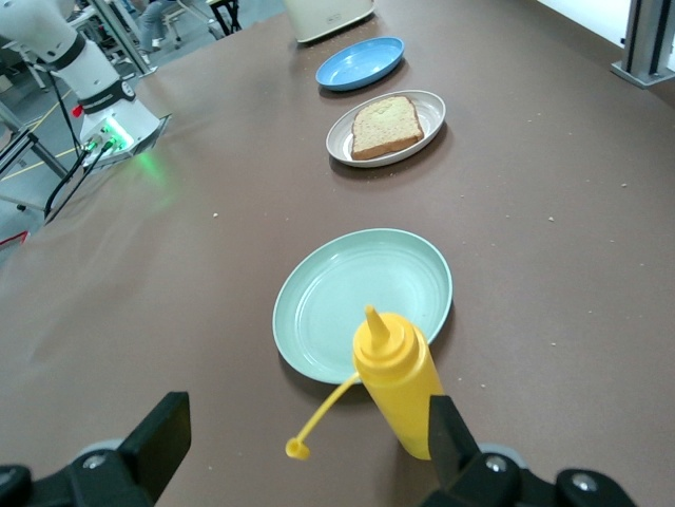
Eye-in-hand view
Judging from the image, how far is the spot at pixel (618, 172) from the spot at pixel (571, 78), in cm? They're about 23.6cm apart.
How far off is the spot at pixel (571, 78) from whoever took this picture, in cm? Maybe 61.5cm.
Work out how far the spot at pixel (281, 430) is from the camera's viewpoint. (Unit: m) The spot at pixel (281, 430) sits about 0.389m away.
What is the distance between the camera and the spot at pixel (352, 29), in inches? That's 44.0in.
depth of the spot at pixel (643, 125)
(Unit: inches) I'd estimate 19.6in.
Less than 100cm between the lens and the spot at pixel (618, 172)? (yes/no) yes
